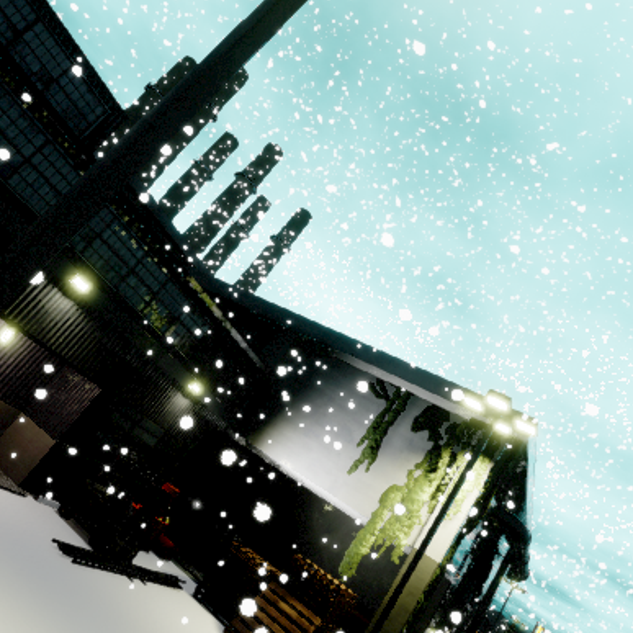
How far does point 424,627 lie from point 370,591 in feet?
8.54

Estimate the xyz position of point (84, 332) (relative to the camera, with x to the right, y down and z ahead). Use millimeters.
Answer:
(-6349, 534, 14810)

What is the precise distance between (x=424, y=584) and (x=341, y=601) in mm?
2816

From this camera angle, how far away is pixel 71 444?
15.6m

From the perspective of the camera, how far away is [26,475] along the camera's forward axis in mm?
14820

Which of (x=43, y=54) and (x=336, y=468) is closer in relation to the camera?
(x=43, y=54)

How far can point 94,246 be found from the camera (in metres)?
14.4

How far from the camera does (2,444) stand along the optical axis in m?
15.8

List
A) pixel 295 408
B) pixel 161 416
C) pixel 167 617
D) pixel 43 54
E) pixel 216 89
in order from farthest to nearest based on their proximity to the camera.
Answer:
pixel 295 408 → pixel 161 416 → pixel 43 54 → pixel 167 617 → pixel 216 89

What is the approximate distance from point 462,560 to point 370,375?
371 inches

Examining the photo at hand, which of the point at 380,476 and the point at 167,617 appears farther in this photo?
the point at 380,476

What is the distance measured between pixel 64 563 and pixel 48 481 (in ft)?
13.4

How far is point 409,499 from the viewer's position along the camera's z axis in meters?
17.8

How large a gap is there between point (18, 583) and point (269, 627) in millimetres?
7338

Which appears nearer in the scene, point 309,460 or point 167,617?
point 167,617

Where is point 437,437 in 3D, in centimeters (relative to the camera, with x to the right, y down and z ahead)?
(453, 456, 1887)

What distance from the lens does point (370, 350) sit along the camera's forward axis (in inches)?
825

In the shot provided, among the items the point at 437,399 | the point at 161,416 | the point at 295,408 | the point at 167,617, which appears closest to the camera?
the point at 167,617

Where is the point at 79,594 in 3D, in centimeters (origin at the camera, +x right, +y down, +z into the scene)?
(-477, 568, 1047)

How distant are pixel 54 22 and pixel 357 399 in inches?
603

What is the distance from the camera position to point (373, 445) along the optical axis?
63.9 feet

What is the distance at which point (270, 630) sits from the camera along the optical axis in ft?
45.8

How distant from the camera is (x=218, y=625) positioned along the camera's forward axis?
14659mm
